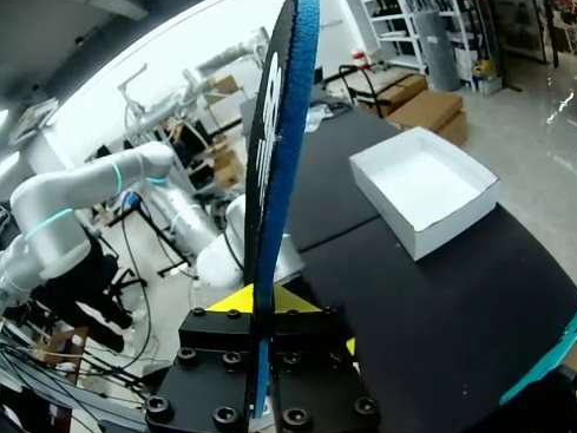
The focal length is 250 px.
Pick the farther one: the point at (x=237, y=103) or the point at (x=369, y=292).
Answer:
The point at (x=237, y=103)
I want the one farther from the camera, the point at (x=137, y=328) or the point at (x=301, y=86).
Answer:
The point at (x=137, y=328)
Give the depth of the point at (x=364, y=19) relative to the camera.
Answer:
3.59 metres
